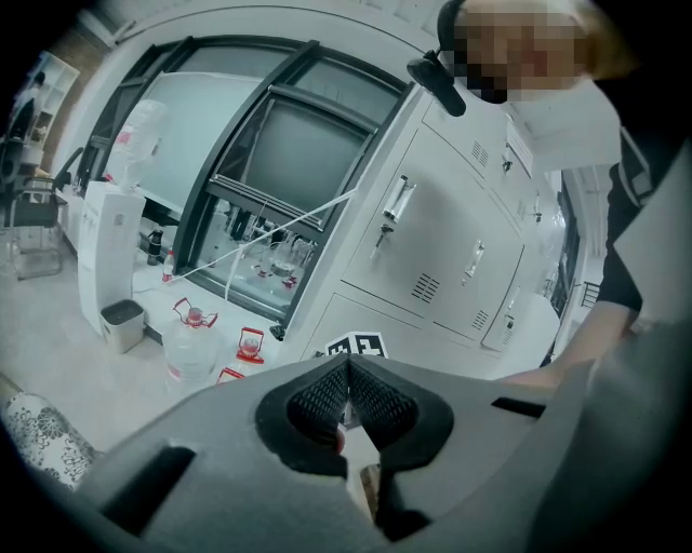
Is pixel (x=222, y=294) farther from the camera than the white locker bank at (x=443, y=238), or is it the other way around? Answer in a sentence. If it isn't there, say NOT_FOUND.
Between pixel (x=222, y=294) and the white locker bank at (x=443, y=238), the greater distance from the camera belongs to pixel (x=222, y=294).

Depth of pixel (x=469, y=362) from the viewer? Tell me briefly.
The range from the camera to pixel (x=469, y=362) is 49.7 centimeters.

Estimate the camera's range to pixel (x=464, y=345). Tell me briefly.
The camera is separated from pixel (x=464, y=345) by 46.6 centimeters.

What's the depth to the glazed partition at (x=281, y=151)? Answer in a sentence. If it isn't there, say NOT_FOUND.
The range from the camera to the glazed partition at (x=281, y=151) is 97.9 centimeters.

